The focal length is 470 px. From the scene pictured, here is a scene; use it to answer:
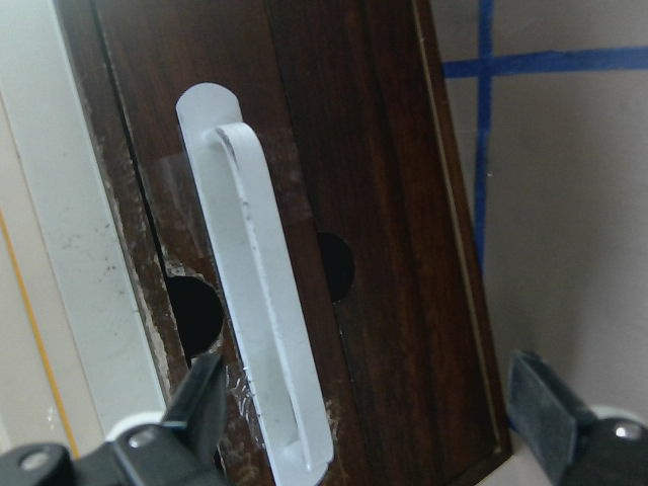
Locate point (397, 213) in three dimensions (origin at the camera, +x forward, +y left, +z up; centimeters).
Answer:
(27.7, -3.8, 1.6)

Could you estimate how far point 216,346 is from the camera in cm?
22.0

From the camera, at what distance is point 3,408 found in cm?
18.5

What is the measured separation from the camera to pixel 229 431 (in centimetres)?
22.2

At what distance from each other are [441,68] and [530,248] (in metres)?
0.122

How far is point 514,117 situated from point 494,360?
15.9cm

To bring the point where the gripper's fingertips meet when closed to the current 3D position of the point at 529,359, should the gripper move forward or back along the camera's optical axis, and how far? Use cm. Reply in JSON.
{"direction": "back", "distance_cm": 2.8}

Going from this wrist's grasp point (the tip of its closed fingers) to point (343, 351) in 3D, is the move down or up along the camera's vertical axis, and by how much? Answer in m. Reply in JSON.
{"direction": "down", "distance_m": 0.021}

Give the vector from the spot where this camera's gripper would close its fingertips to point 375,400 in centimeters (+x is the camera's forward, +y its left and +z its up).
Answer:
(11.0, -1.3, -5.2)

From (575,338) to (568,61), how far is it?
0.151 meters

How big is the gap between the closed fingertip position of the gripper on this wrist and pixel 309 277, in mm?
93

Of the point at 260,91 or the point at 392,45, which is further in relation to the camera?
the point at 392,45

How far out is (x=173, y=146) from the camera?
0.211m

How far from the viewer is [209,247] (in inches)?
8.59

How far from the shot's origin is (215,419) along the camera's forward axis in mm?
129

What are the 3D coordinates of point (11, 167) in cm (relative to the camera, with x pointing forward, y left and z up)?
(18.6, 12.6, 2.9)

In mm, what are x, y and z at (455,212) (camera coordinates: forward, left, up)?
(299, -77, 18)

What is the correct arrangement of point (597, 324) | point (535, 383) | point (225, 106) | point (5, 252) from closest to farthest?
point (535, 383)
point (5, 252)
point (225, 106)
point (597, 324)

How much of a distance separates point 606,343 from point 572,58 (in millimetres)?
150

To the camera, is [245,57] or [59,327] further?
[245,57]

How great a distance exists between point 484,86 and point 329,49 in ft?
0.304

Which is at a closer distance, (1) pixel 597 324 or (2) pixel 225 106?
(2) pixel 225 106

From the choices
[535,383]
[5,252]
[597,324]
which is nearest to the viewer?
[535,383]

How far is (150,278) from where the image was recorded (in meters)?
0.206

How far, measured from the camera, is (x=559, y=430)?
111 millimetres

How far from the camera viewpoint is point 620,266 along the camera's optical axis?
0.778 ft

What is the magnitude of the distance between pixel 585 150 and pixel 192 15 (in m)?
0.199
